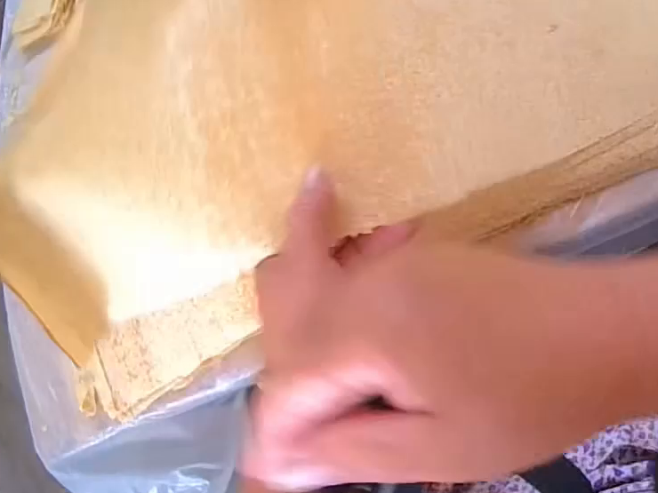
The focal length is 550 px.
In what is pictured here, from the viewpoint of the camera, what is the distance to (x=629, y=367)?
141mm

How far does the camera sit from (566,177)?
1.196ft

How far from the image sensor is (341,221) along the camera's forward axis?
0.349 m

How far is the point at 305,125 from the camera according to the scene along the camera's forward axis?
37.1cm

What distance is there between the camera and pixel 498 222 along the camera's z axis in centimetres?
38.1

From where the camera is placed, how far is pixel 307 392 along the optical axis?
0.563 ft

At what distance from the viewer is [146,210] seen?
348mm

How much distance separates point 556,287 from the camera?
0.161 metres

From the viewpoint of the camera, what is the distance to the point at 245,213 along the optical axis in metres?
0.342
